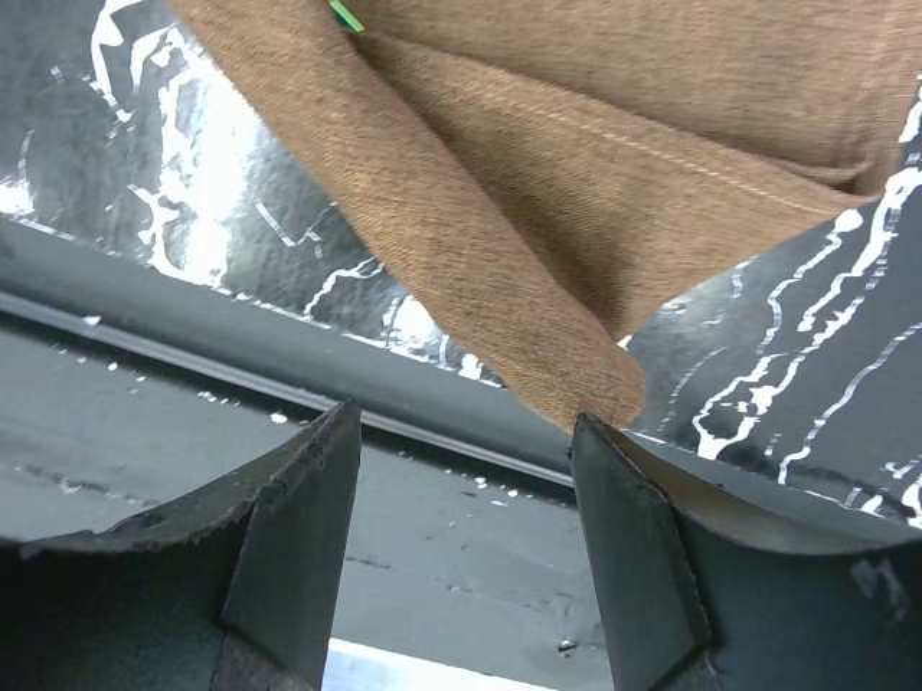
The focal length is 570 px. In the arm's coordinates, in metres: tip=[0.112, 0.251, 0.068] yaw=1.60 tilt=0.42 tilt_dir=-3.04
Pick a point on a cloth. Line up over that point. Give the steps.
Cloth: pixel (552, 164)
Where the gripper would land: (466, 334)
Error right in the image ~ 0.025 m
Error up in the image ~ 0.060 m
Image right, in the arm's axes = (cos(yaw), sin(yaw)) = (cos(1.60), sin(1.60)) = (-0.029, 1.000)
Image up, in the arm's axes = (-sin(yaw), cos(yaw)) = (-1.000, -0.029)
Move = error right * image right + error up * image up = 0.025 * (-0.029, 1.000) + 0.060 * (-1.000, -0.029) = (-0.061, 0.023) m
Target = tip + move = (0.112, 0.251) + (-0.061, 0.023) = (0.051, 0.274) m
Distance to move = sqrt((-0.061)**2 + 0.023**2) = 0.065 m
Already lined up (within 0.02 m)? 0.065 >= 0.02, so no
